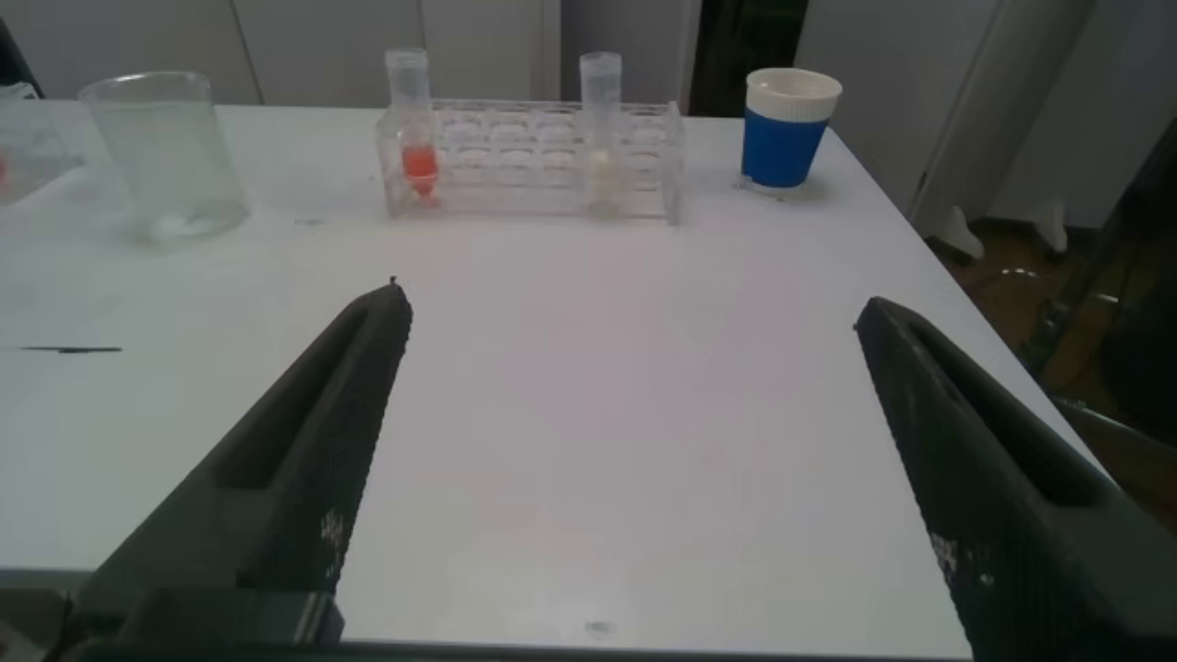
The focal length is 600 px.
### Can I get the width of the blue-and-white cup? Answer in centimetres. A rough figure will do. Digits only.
6

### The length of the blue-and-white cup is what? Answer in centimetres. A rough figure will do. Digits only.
10

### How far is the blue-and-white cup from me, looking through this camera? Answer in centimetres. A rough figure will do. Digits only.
51

